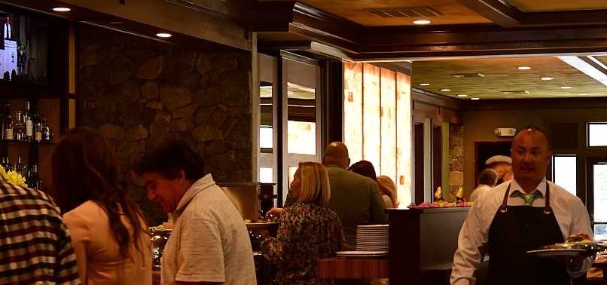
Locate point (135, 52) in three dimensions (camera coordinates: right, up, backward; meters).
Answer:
(-1.52, 0.82, -10.97)

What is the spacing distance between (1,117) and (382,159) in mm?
5521

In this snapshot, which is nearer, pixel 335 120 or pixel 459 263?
pixel 459 263

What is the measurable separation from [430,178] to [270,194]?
9.64 m

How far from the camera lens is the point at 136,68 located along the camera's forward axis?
10972 mm

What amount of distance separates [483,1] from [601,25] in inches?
73.7

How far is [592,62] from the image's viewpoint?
1489 centimetres

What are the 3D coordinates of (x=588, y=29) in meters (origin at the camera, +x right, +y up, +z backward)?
(2.71, 1.07, -11.10)

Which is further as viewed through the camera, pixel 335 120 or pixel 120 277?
pixel 335 120

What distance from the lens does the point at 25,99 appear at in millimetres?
10272

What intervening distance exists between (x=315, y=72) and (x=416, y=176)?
28.8ft

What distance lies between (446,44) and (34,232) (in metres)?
8.55

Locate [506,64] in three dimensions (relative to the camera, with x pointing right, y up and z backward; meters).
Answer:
(2.69, 1.04, -15.56)

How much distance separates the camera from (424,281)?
6.40m

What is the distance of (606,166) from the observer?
22960 mm

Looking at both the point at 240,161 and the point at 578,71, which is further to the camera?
the point at 578,71

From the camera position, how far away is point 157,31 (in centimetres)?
921

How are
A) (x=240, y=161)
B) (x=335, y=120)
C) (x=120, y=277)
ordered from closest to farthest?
1. (x=120, y=277)
2. (x=240, y=161)
3. (x=335, y=120)

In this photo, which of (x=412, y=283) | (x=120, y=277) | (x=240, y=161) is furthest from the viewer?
(x=240, y=161)

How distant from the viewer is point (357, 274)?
6582mm

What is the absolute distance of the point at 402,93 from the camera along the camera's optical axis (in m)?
14.6

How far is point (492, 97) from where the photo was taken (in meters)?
21.7

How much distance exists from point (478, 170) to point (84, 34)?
12899mm
